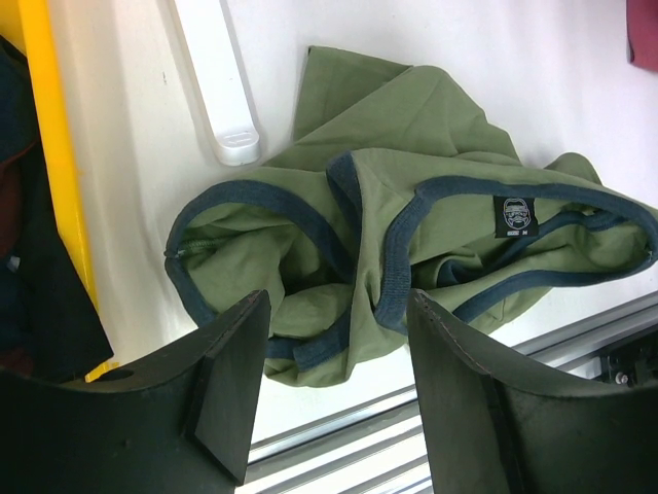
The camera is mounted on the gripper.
Q: Is the surface at x=172, y=122 out past 100 millimeters from the camera? Answer yes or no.
A: yes
Q: how far is the surface at x=496, y=301 from the surface at x=373, y=152 in real life
Answer in mm.
A: around 159 millimeters
Q: Pick the farther one: the surface at x=333, y=344 or the surface at x=508, y=280.
A: the surface at x=508, y=280
Q: How far does the surface at x=448, y=67 lie from the point of view of this shot in mm?
A: around 350 millimeters
Q: Which is nearest the camera out of the surface at x=373, y=152 and the surface at x=262, y=131?
A: the surface at x=373, y=152
Q: How far is the surface at x=496, y=301 from me, looking through this camera in mm?
A: around 313 millimeters
Q: The surface at x=508, y=280 and the surface at x=172, y=122: distance in mm?
A: around 277 millimeters
